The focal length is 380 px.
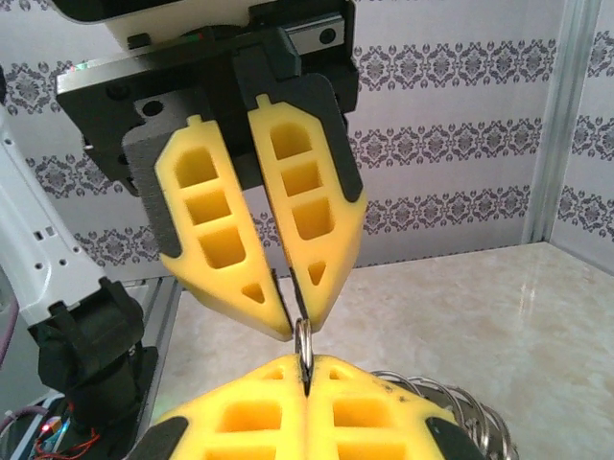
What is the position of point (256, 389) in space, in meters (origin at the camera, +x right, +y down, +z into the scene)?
(-0.010, 0.030, 0.073)

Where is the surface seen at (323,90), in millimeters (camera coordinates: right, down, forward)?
(5, -42, 111)

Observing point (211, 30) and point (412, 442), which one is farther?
point (211, 30)

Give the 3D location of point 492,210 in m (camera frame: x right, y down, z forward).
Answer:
(0.382, -0.049, 0.775)

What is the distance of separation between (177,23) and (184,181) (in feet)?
0.161

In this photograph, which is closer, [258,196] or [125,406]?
[125,406]

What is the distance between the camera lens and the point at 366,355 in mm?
475

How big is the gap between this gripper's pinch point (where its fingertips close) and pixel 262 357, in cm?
40.8

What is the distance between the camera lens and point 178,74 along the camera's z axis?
0.372 feet

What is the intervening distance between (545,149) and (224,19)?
79.1cm

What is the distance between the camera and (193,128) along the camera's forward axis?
108 mm

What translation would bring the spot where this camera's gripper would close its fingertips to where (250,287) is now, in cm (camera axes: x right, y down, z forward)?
(-1.6, -2.1, 0.8)

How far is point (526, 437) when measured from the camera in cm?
35.6

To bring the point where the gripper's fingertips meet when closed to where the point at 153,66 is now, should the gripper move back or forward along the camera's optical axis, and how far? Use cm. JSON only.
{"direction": "forward", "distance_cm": 1.8}

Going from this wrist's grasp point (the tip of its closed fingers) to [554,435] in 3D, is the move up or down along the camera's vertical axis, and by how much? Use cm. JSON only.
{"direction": "down", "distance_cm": 15.7}

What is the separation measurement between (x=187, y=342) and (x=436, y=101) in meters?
0.573

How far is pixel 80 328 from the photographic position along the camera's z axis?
33.1cm

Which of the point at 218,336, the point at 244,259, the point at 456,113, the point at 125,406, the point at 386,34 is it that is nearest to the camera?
the point at 244,259

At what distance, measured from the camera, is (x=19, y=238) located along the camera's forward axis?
0.313m

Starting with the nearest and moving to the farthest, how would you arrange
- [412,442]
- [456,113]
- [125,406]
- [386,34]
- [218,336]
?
[412,442] → [125,406] → [218,336] → [386,34] → [456,113]

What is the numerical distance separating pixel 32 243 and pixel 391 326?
1.398ft

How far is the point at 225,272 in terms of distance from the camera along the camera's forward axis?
0.330 ft

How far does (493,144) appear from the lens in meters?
0.720

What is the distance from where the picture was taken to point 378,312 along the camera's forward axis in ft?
1.826

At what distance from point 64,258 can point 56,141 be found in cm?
34.8

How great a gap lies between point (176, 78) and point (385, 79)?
595 mm

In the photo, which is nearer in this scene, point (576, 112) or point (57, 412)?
point (57, 412)
